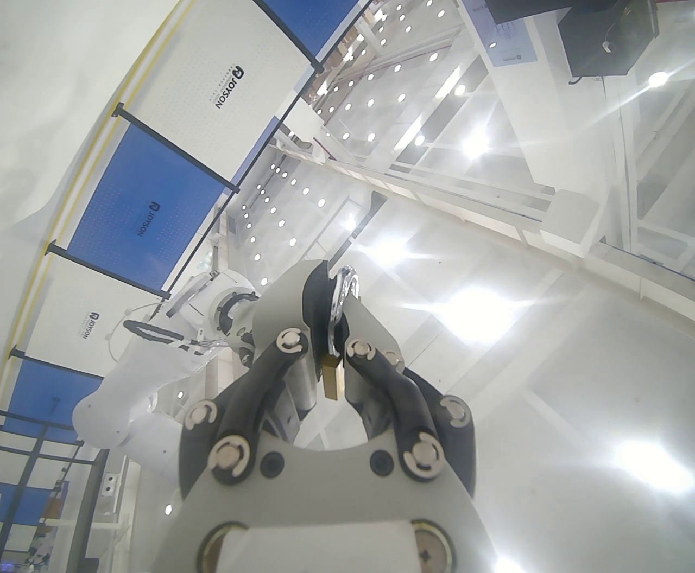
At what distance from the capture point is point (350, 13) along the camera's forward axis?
7.316 ft

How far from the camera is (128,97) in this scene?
6.929 feet

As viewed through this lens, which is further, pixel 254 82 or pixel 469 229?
pixel 469 229

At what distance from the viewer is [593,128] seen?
2.936 m

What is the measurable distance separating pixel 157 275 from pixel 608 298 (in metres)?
7.354

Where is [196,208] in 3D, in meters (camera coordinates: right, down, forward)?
(-1.502, -0.844, 2.737)

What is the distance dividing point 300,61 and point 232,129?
0.895 m

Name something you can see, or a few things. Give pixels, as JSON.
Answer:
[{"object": "shackle", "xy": [345, 285]}]

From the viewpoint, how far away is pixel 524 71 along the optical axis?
8.739ft

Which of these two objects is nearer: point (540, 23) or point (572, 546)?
point (540, 23)

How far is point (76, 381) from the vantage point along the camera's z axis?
3.133 meters

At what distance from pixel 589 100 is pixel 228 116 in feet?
13.200

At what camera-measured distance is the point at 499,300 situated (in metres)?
6.038

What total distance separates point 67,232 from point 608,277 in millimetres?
7970

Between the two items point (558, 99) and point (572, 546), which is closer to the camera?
point (558, 99)

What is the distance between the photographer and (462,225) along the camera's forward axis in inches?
276.67

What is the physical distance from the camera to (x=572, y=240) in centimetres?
408.8

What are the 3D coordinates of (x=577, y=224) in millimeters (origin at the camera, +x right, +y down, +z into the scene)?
(3929, -1012, 4023)
